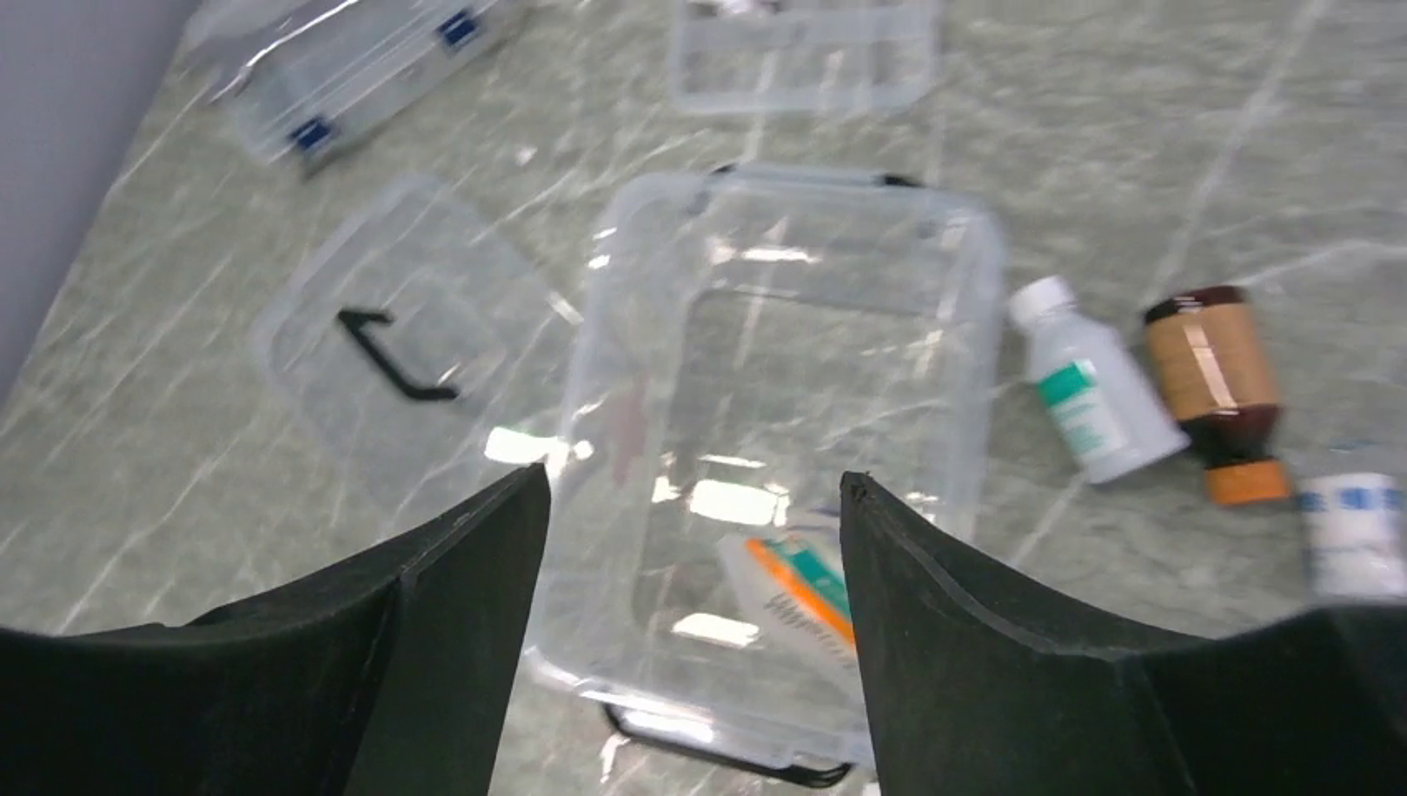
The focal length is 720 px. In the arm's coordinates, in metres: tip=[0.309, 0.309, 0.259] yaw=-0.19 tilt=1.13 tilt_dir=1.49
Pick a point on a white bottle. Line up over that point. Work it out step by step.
White bottle: at (1120, 431)
Spot straight below the gripper: (796, 534)
Offset right in the image ≈ 0.146 m
Offset up in the image ≈ 0.045 m
Image right, in the arm's axes = (cos(yaw), sin(yaw)) = (cos(-0.19), sin(-0.19)) = (0.982, -0.189)
Image up, in the arm's axes = (-sin(yaw), cos(yaw)) = (0.189, 0.982)
Move = offset right × image right + offset up × image up = 0.146 × (0.982, -0.189) + 0.045 × (0.189, 0.982) = (0.152, 0.017) m
Goal = tip + move = (0.309, 0.309) + (0.152, 0.017) = (0.461, 0.326) m
Distance to move = √(0.152² + 0.017²) = 0.153 m
Lined up before moving (within 0.02 m)? 0.153 ≥ 0.02, so no
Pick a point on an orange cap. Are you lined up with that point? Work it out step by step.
Orange cap: at (1253, 481)
Spot straight below the gripper: (796, 534)
Offset right in the image ≈ 0.200 m
Offset up in the image ≈ 0.022 m
Image right, in the arm's axes = (cos(yaw), sin(yaw)) = (cos(-0.19), sin(-0.19)) = (0.982, -0.189)
Image up, in the arm's axes = (-sin(yaw), cos(yaw)) = (0.189, 0.982)
Move = offset right × image right + offset up × image up = 0.200 × (0.982, -0.189) + 0.022 × (0.189, 0.982) = (0.201, -0.016) m
Goal = tip + move = (0.309, 0.309) + (0.201, -0.016) = (0.510, 0.293) m
Distance to move = √(0.201² + (-0.016)²) = 0.202 m
Lined up (within 0.02 m)? 0.202 ≥ 0.02, so no
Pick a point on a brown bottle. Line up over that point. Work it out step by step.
Brown bottle: at (1203, 344)
Spot straight below the gripper: (796, 534)
Offset right in the image ≈ 0.187 m
Offset up in the image ≈ 0.085 m
Image right, in the arm's axes = (cos(yaw), sin(yaw)) = (cos(-0.19), sin(-0.19)) = (0.982, -0.189)
Image up, in the arm's axes = (-sin(yaw), cos(yaw)) = (0.189, 0.982)
Move = offset right × image right + offset up × image up = 0.187 × (0.982, -0.189) + 0.085 × (0.189, 0.982) = (0.200, 0.048) m
Goal = tip + move = (0.309, 0.309) + (0.200, 0.048) = (0.509, 0.357) m
Distance to move = √(0.200² + 0.048²) = 0.206 m
Lined up before moving (within 0.02 m)? 0.206 ≥ 0.02, so no
